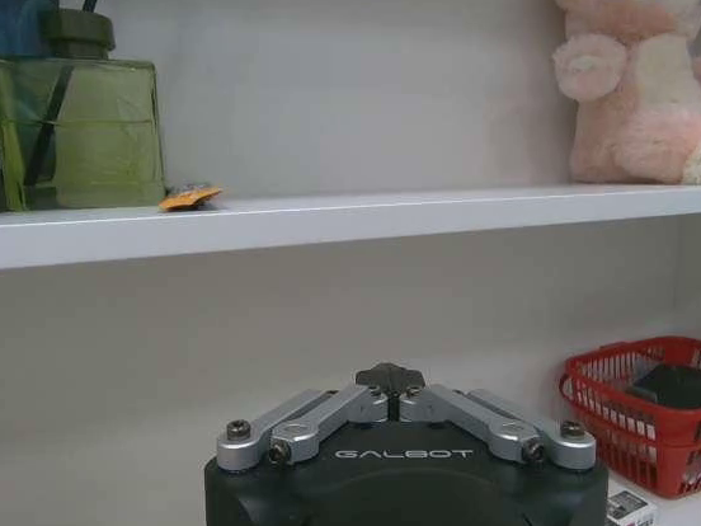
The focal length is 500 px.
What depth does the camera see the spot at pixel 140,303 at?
0.441m.
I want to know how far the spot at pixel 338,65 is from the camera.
I'd say 0.473m.
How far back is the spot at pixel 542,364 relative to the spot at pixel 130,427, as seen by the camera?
0.169m farther.
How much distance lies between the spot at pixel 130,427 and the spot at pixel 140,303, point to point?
Around 0.115m.
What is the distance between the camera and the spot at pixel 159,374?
Somewhere near 0.456m.
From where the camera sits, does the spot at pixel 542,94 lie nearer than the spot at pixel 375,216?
No.
